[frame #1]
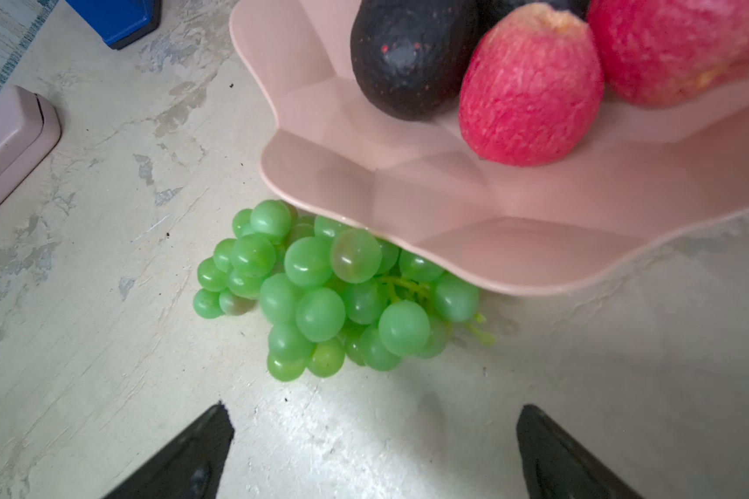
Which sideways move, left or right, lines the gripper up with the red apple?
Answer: right
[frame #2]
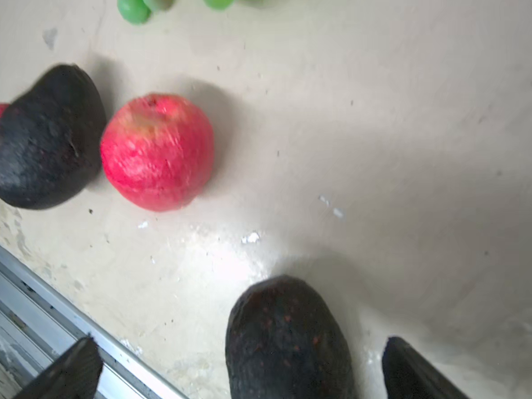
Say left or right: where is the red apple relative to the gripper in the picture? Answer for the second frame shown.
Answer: left
